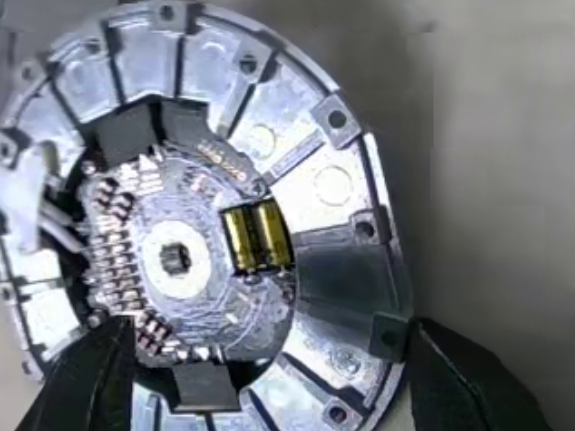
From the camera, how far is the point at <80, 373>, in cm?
Approximately 7.9 centimetres.

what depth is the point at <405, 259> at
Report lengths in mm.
Its depth is about 110 millimetres.

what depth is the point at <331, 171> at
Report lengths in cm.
Looks like 10.0 centimetres.

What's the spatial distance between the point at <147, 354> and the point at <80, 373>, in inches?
Around 1.9 inches.

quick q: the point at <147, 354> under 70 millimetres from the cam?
no

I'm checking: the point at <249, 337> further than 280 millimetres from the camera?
no

